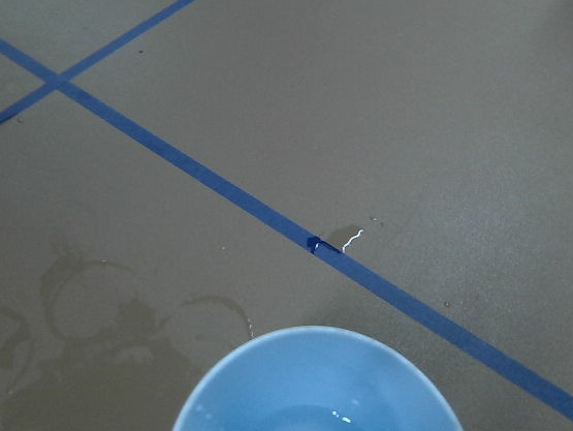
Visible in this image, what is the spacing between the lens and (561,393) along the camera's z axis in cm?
21.0

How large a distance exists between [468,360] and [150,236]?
0.555 ft

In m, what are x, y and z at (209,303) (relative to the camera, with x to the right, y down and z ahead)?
(-0.038, 0.043, 0.232)

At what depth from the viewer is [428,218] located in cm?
26.3

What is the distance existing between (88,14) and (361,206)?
26.4 centimetres

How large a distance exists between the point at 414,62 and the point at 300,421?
0.846ft

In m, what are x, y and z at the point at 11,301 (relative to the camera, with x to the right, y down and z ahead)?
(-0.135, 0.042, 0.231)

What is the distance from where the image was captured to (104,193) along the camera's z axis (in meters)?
0.27

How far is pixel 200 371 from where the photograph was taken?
213mm

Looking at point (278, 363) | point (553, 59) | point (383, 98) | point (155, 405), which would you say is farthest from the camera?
point (553, 59)

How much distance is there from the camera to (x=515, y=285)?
24.0 cm

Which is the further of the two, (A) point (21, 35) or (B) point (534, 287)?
(A) point (21, 35)

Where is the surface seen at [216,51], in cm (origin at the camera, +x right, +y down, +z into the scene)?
(-5.0, -11.8, 34.3)

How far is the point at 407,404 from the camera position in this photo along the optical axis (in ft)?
0.48

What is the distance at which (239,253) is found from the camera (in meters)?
0.25

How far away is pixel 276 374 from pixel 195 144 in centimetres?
17.2

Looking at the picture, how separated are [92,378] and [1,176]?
14.0 cm

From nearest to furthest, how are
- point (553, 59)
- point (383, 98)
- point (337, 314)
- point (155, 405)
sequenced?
point (155, 405), point (337, 314), point (383, 98), point (553, 59)

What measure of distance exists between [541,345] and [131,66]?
301 mm

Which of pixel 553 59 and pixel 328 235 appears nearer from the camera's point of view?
pixel 328 235

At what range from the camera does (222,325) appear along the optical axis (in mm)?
226

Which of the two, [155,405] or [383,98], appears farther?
[383,98]

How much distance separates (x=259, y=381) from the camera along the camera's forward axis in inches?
6.21
